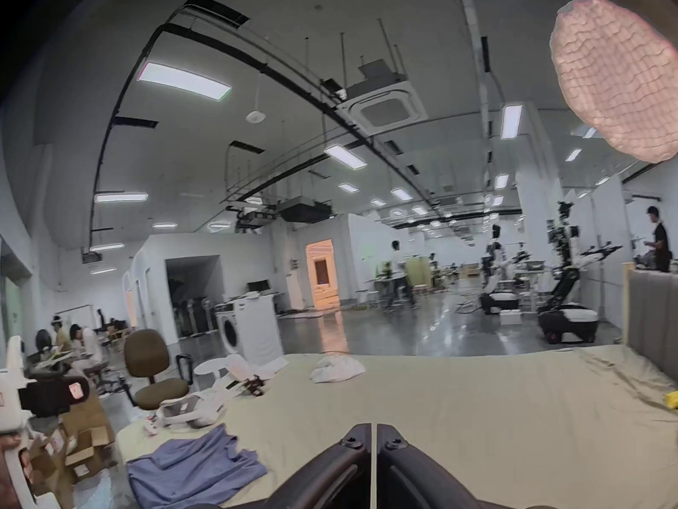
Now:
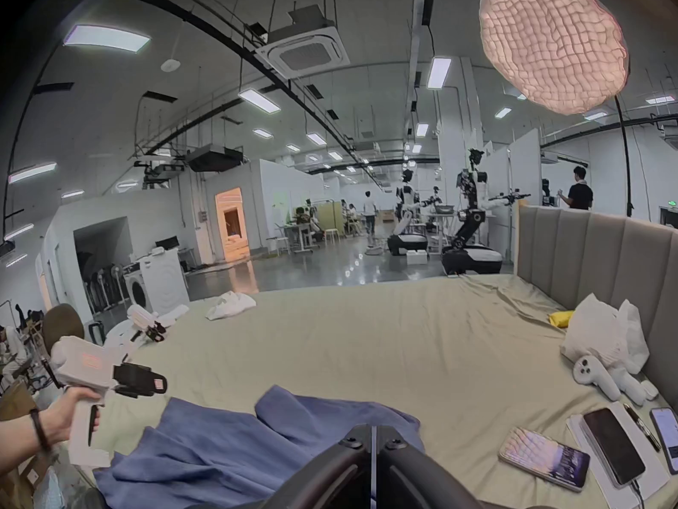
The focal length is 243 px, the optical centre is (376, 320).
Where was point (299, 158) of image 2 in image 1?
[384, 213]
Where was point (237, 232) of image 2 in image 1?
[326, 281]
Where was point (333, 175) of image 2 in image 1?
[417, 229]
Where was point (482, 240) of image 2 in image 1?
[574, 297]
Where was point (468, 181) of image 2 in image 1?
[561, 236]
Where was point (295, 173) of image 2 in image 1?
[381, 228]
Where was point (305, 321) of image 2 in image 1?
[426, 401]
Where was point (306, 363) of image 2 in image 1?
[439, 457]
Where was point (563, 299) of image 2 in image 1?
[676, 373]
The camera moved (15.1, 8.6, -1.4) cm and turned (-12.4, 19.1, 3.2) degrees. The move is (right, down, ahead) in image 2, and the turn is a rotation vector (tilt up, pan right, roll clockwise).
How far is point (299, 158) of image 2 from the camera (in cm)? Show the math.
In image 1: (384, 213)
Lens distortion: too large to triangulate
Estimated depth ≈ 640.5 cm
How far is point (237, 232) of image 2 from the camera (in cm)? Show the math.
In image 1: (326, 281)
Lens distortion: too large to triangulate
Estimated depth ≈ 649.6 cm
